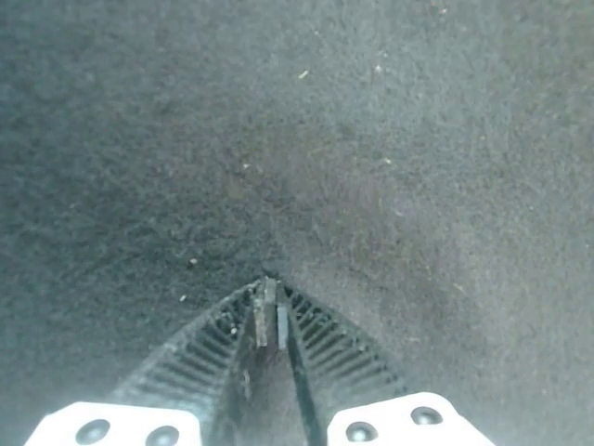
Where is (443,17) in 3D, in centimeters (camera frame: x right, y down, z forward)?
(4.1, -6.2, 12.7)

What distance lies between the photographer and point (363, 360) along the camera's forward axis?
0.096 m

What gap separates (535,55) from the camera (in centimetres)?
13.1

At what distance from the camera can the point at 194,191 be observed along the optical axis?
5.08 inches

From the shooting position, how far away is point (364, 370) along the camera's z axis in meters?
0.093

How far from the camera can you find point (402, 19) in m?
0.126

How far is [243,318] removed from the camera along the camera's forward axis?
0.362ft

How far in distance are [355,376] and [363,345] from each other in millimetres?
10

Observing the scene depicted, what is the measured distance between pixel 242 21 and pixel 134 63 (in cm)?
3.3

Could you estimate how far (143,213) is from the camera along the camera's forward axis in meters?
0.127

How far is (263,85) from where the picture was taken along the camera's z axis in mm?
125

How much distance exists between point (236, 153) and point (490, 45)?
85 mm

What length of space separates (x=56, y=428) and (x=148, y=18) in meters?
0.102

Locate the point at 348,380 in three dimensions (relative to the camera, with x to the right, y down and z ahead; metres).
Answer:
(0.009, 0.034, 0.090)

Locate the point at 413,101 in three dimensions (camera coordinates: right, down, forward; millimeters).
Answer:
(33, -38, 132)

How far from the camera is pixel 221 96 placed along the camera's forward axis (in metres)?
0.124

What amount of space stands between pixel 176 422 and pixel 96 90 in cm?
9.2

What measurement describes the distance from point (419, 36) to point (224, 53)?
0.059 meters
